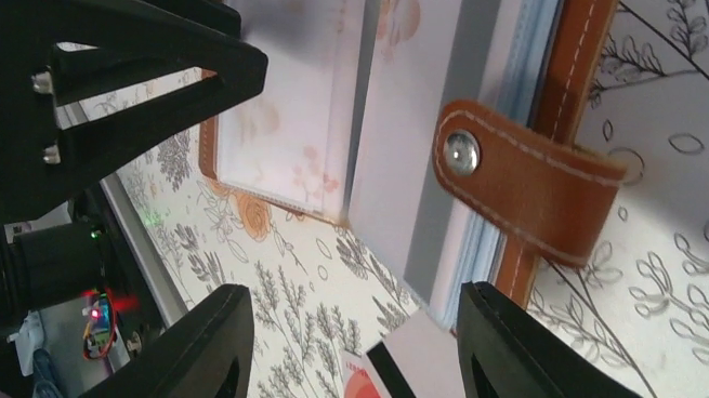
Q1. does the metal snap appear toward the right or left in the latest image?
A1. Right.

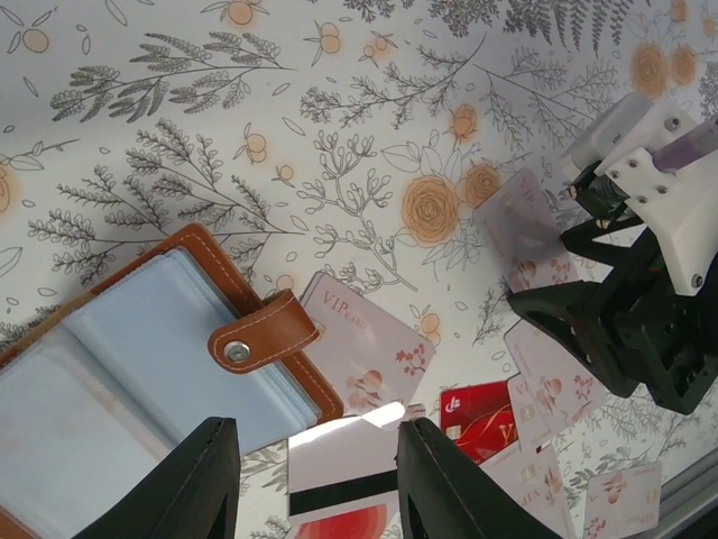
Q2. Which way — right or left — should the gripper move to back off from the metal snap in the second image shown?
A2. Right.

